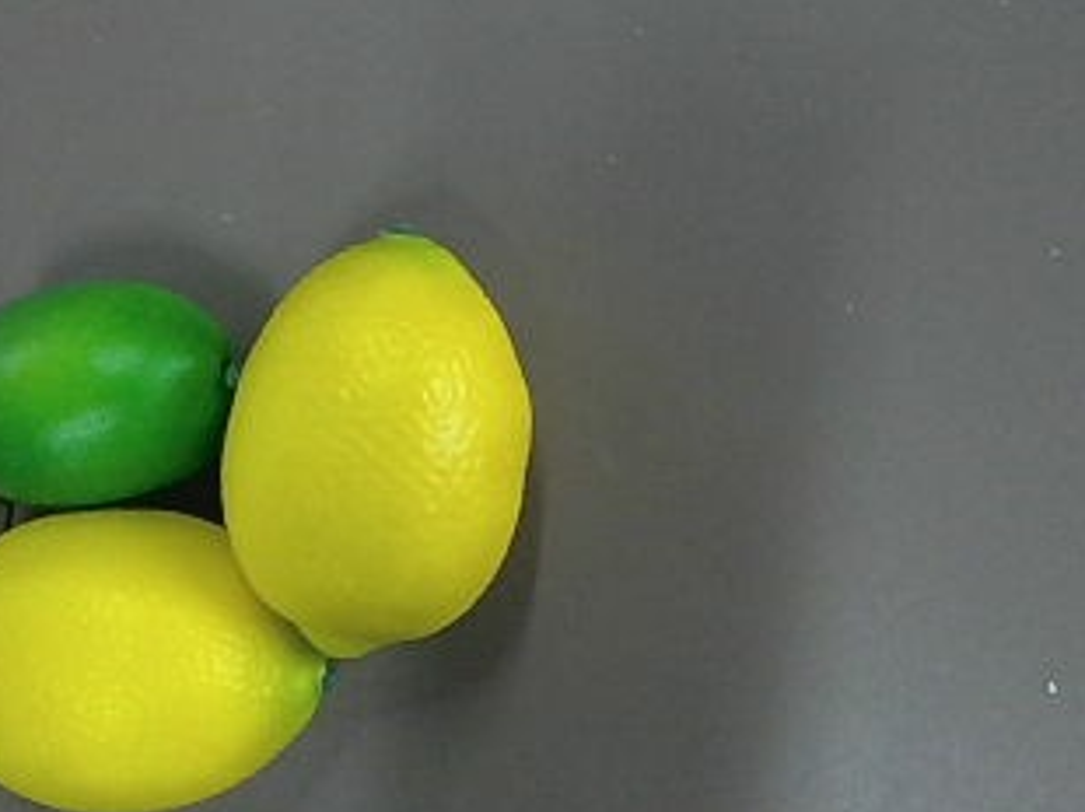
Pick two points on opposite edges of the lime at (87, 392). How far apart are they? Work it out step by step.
True span ≈ 5.1 cm
Edge pixels: (87, 281), (87, 505)
Span in pixels = 505 − 281 = 224 px
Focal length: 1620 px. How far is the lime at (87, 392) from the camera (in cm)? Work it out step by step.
Depth = focal length × true span ÷ span in pixels = 1620 × 5.1 ÷ 224 = 36.9 cm
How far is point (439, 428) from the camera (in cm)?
33.6
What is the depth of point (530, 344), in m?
0.39
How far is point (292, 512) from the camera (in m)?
0.34
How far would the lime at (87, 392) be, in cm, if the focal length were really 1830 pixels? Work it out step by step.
Depth = focal length × true span ÷ span in pixels = 1830 × 5.1 ÷ 224 = 41.7 cm
